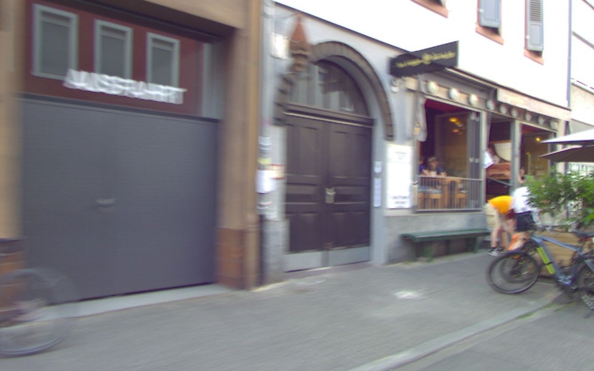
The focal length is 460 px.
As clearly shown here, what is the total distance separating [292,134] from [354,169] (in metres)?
1.53

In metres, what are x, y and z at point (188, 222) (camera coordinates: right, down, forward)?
(-1.46, 0.48, 6.13)

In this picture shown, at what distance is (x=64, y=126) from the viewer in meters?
5.06

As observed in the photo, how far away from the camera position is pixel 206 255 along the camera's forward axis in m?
6.30

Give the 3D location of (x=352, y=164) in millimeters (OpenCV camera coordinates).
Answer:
(962, -346, 8121)

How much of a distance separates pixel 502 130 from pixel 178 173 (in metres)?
10.1

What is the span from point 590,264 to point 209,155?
17.2 feet

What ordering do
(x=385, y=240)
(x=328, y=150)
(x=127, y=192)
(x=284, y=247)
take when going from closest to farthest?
(x=127, y=192) < (x=284, y=247) < (x=328, y=150) < (x=385, y=240)

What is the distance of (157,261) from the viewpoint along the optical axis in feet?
19.0

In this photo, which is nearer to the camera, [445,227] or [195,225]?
[195,225]

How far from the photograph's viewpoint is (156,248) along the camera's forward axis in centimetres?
580

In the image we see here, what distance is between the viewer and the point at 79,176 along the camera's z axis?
5180 mm

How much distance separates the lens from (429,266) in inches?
323

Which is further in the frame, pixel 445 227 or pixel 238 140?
pixel 445 227

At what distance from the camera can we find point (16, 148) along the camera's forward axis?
474cm

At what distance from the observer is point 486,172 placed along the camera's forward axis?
41.7ft

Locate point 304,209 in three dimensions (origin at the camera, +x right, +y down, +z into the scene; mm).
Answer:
(111, 367, 7388)

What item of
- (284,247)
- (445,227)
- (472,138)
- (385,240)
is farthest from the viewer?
(472,138)

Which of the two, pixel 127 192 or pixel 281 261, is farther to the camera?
pixel 281 261

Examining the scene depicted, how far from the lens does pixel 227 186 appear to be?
21.0ft

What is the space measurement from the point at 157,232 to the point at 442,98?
22.2ft

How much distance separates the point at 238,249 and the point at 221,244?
42cm

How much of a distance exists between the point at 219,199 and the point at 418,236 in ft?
12.5
